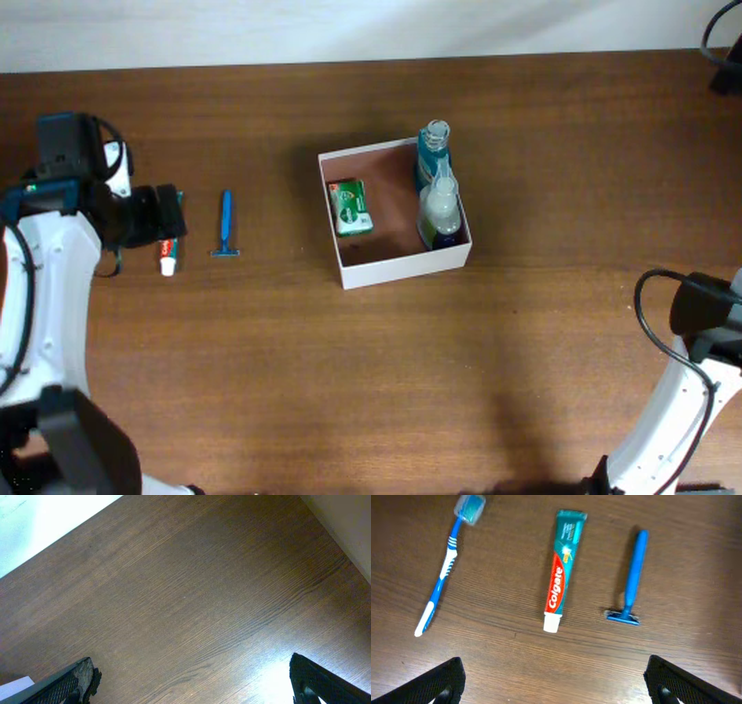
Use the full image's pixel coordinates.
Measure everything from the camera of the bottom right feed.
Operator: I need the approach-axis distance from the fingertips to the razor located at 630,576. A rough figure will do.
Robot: Close to 14 cm.
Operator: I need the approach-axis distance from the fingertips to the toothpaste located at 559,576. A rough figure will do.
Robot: Close to 14 cm.
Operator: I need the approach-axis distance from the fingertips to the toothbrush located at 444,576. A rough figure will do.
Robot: Close to 14 cm.
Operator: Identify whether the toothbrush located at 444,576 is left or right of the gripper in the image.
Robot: Left, judging by the image.
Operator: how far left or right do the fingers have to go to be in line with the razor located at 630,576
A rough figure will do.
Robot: About 9 cm to the right.
